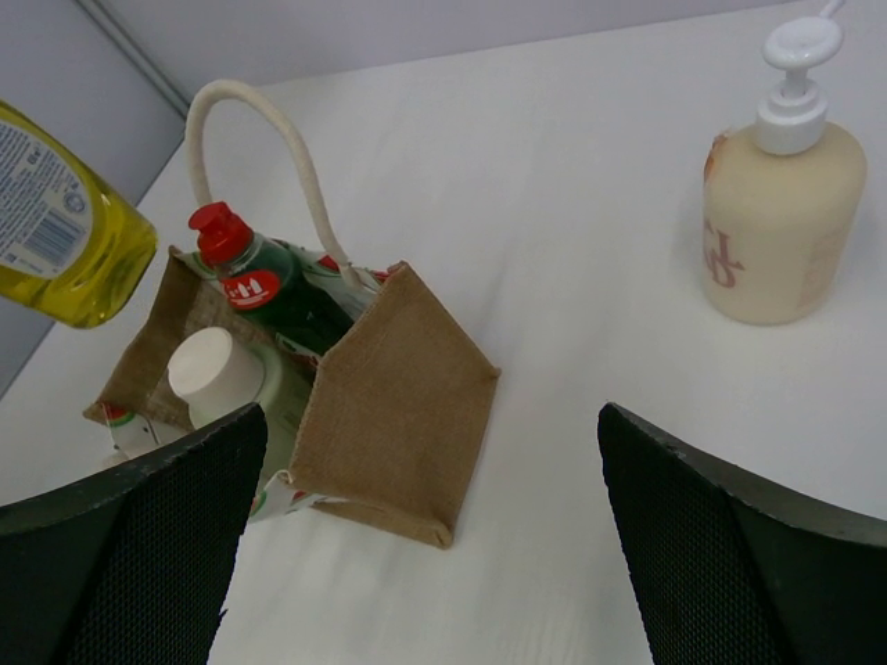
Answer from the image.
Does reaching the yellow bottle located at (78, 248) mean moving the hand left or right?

Left, I think.

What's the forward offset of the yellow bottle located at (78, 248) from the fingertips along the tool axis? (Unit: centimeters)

I'd say 15.3 centimeters.

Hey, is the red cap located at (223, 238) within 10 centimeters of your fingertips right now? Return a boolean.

false

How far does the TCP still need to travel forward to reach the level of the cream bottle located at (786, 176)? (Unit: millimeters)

155 millimeters forward.

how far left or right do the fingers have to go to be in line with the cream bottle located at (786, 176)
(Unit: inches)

That's 7.0 inches to the right.

